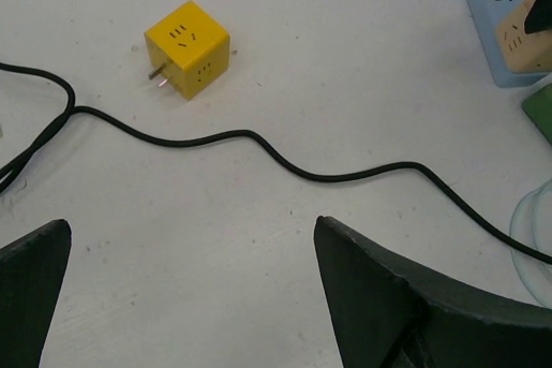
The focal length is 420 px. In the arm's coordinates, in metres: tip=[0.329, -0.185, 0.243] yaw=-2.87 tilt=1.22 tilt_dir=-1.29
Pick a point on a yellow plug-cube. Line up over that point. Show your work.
Yellow plug-cube: pixel (187, 49)
Spot straight below the gripper: (211, 280)
Gap right in the picture: about -0.022 m
Gap up in the picture: about 0.198 m
Picture right, in the arm's axes = (cos(yaw), sin(yaw)) = (cos(-2.87), sin(-2.87)) = (-0.963, -0.268)
Picture up, in the arm's axes = (-sin(yaw), cos(yaw)) = (0.268, -0.963)
Move = gap right * picture right + gap up * picture up = -0.022 * (-0.963, -0.268) + 0.198 * (0.268, -0.963) = (0.074, -0.185) m
New position = tip + move = (0.329, -0.185) + (0.074, -0.185) = (0.403, -0.370) m
Distance to move = sqrt(0.074^2 + (-0.185)^2) = 0.199 m
Lined up already (within 0.02 m)? 0.199 >= 0.02, so no
